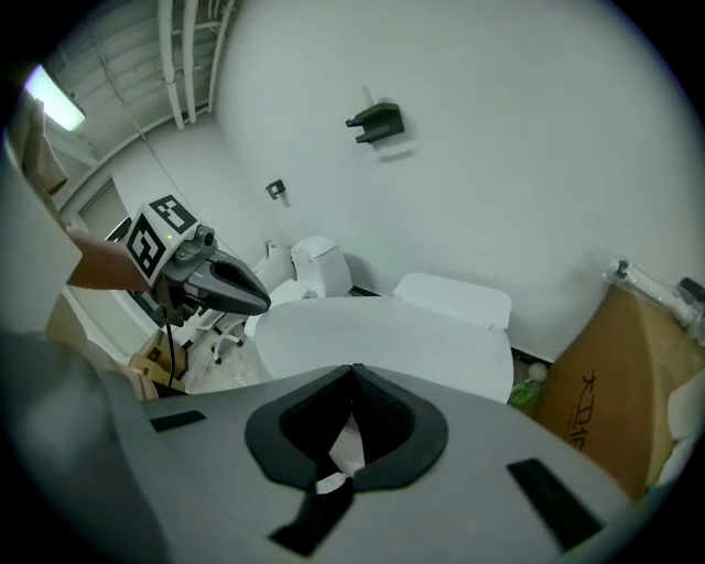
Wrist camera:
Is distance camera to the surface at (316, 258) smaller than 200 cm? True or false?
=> True.
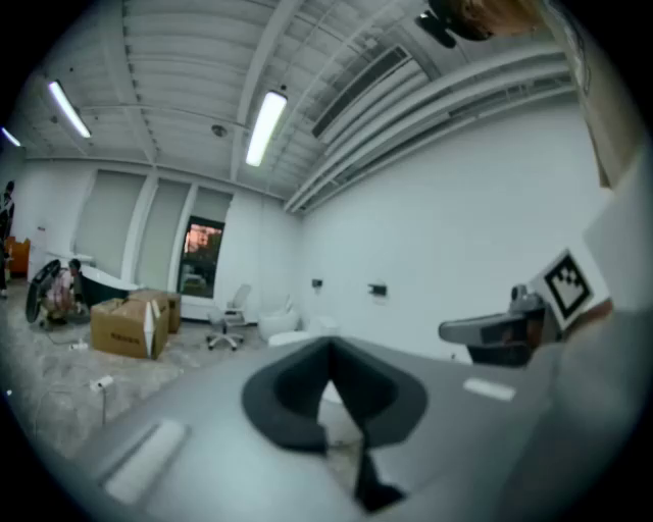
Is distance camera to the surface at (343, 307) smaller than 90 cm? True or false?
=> False.
